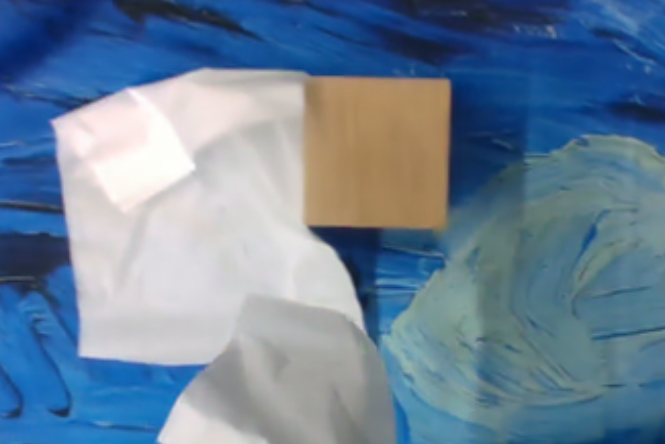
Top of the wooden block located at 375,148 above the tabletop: 5 centimetres
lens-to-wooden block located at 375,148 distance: 37 centimetres
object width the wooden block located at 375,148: 6 centimetres
